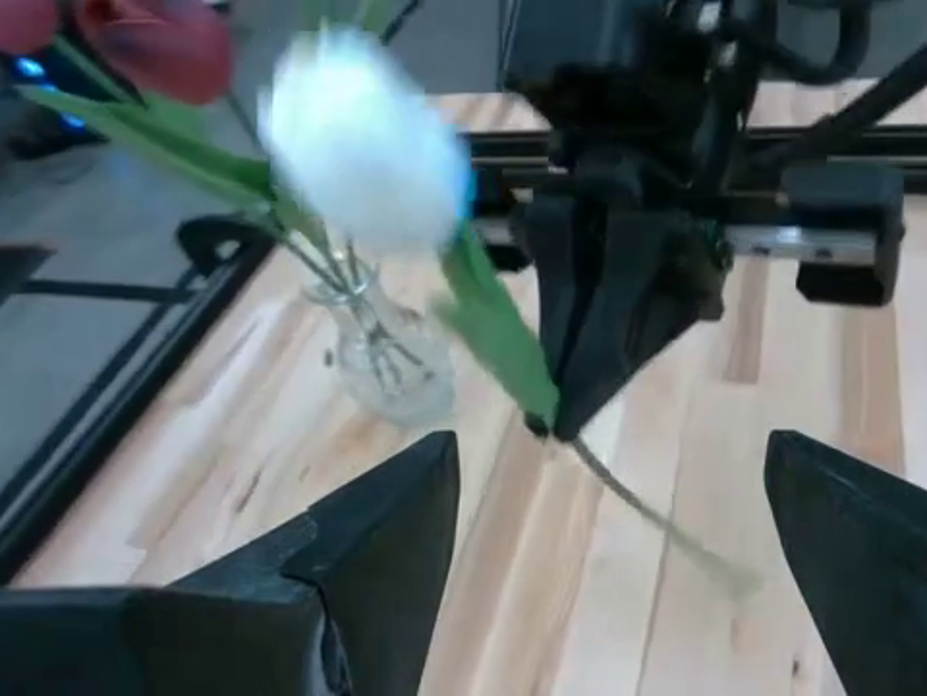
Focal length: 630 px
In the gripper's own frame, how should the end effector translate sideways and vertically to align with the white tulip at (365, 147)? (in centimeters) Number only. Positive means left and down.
(4.8, -5.1)
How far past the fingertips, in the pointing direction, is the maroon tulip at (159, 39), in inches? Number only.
5.1
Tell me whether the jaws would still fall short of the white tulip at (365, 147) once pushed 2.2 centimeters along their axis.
yep
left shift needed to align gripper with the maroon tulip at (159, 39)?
yep
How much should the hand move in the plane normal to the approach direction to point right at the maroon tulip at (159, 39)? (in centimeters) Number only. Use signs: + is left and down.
(14.1, -8.3)
